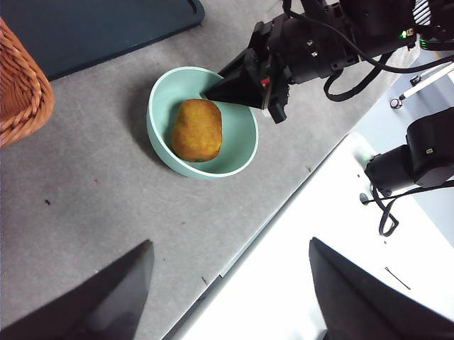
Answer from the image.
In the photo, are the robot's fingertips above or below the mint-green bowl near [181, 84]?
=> below
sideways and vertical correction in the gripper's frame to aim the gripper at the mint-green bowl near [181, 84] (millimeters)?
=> left by 55 millimeters, then up by 36 millimeters
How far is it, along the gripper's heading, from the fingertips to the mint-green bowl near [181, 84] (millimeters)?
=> 252 millimeters
